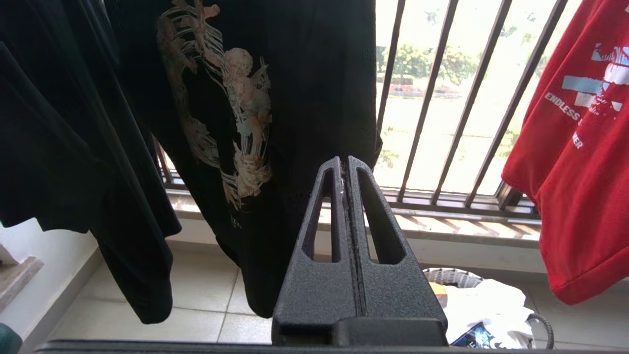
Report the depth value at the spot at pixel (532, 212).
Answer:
1.20 m
